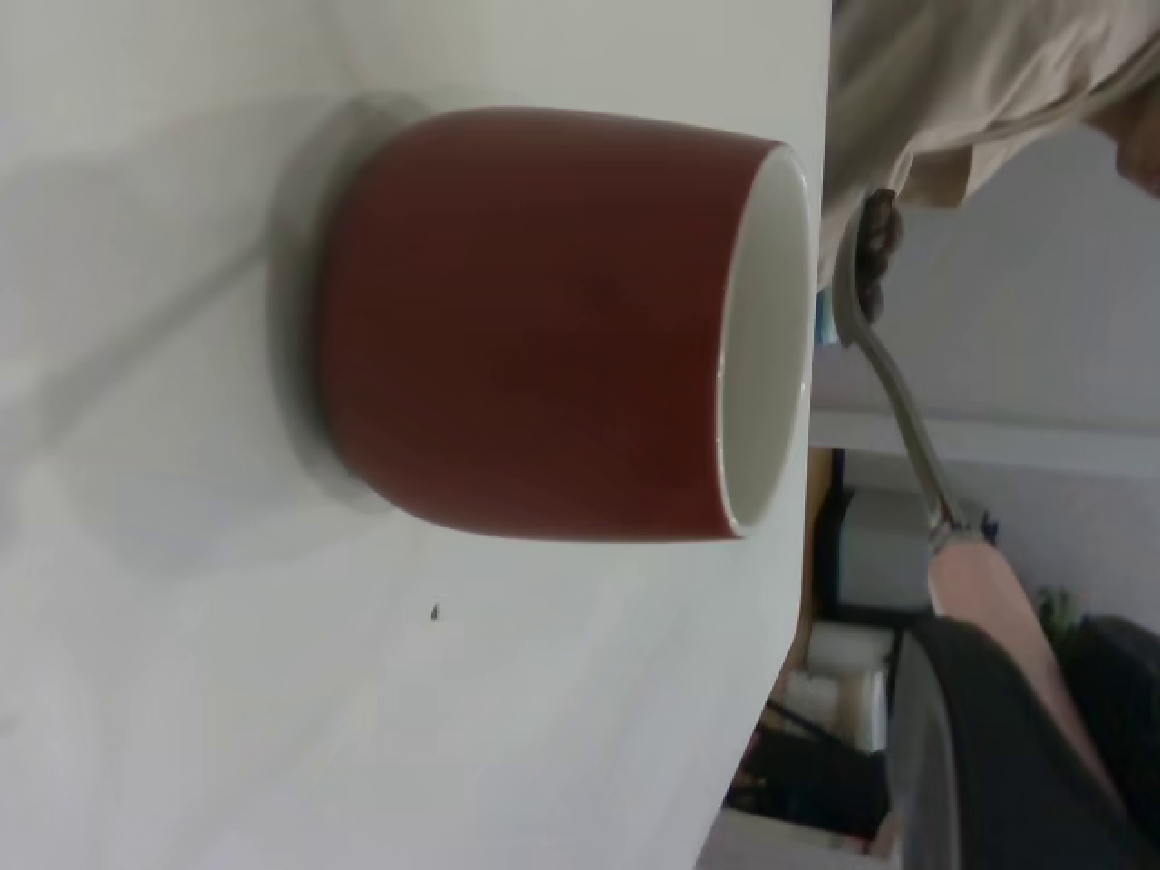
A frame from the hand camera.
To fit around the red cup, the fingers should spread 11.4 cm.
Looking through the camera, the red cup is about 19.6 cm away.
